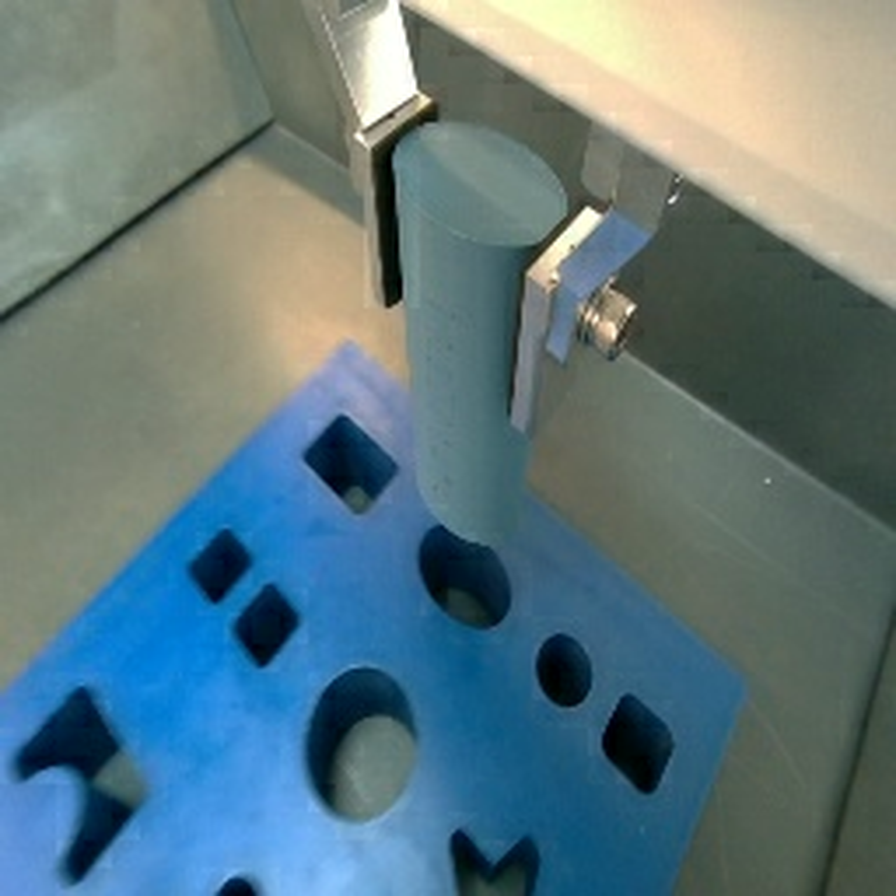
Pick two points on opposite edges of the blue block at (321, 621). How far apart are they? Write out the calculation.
Physical span ≈ 25.7 cm
Endpoints: (75, 621), (673, 621)
Span in pixels = 673 - 75 = 598 px
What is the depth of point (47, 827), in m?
0.20
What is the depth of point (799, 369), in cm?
29.3
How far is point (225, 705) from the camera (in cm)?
21.7
